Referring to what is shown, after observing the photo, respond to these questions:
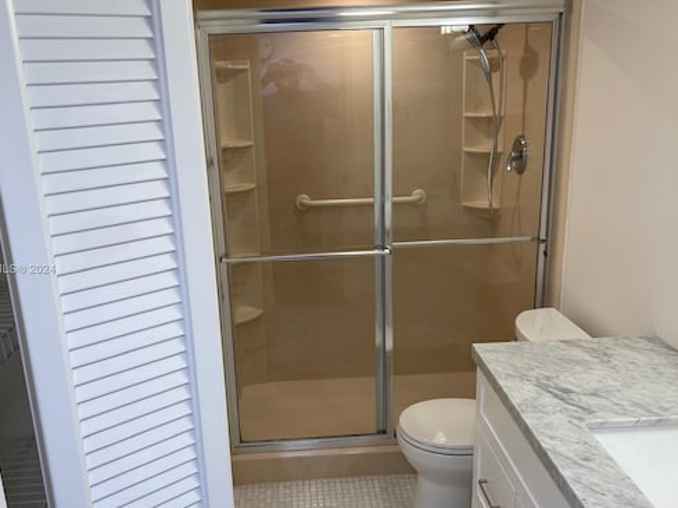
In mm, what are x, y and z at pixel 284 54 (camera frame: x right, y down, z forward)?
(-231, -849, 2776)

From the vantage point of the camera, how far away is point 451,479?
233 centimetres

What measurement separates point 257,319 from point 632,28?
1.94m

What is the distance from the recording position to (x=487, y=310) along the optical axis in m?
3.27

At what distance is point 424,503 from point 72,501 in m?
1.65

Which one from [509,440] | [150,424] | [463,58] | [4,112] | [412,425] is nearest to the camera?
[4,112]

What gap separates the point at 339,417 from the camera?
3.05 meters

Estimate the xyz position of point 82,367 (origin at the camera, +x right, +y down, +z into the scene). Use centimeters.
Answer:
(-41, 18, 103)

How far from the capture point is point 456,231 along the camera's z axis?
125 inches

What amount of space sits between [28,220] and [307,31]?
186cm

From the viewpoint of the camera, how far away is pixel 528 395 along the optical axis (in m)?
1.65

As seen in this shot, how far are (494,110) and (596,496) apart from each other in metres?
2.11

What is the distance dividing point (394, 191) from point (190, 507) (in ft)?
6.68

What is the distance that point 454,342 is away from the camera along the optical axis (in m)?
3.37

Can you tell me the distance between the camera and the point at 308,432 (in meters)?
2.97

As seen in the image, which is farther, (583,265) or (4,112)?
(583,265)

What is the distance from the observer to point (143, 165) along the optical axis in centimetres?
105

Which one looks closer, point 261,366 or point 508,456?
point 508,456

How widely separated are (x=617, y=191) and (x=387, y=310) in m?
1.09

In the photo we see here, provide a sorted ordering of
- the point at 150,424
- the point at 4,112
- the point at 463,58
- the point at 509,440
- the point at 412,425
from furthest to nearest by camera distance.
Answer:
1. the point at 463,58
2. the point at 412,425
3. the point at 509,440
4. the point at 150,424
5. the point at 4,112

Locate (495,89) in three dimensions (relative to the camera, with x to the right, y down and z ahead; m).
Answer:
(0.71, -0.75, 2.98)

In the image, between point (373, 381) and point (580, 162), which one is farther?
point (373, 381)

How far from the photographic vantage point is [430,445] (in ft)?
7.54
